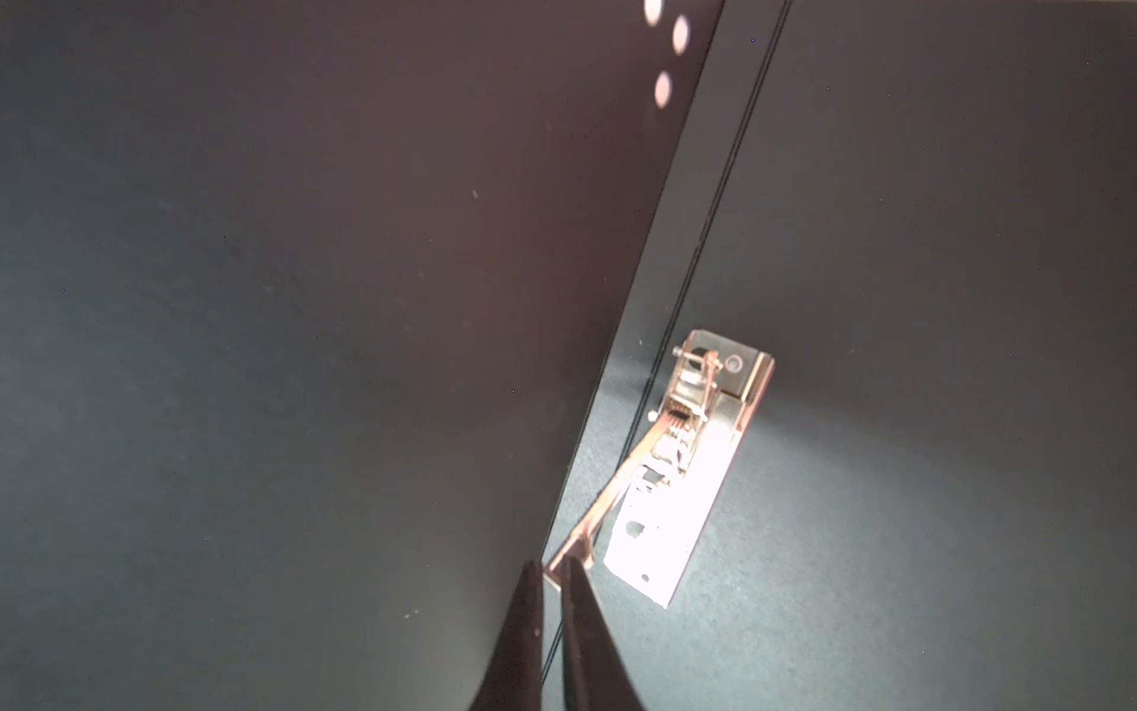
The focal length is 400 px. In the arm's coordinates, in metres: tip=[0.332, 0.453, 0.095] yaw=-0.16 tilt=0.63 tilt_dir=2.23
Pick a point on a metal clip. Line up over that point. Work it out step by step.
Metal clip: at (689, 468)
Going straight down, the gripper lands at: (631, 480)
Gap right in the image ≈ 0.022 m
Gap up in the image ≈ 0.009 m
Image right, in the arm's axes = (cos(yaw), sin(yaw)) = (cos(-0.16), sin(-0.16)) = (0.987, -0.159)
Image up, in the arm's axes = (-sin(yaw), cos(yaw)) = (0.159, 0.987)
Move = gap right · image right + gap up · image up = 0.022 · (0.987, -0.159) + 0.009 · (0.159, 0.987) = (0.023, 0.005) m
New position = tip + move = (0.332, 0.453) + (0.023, 0.005) = (0.355, 0.458) m
Distance to move = √(0.023² + 0.005²) = 0.024 m
Lined up before the move (within 0.02 m)? 0.024 ≥ 0.02, so no
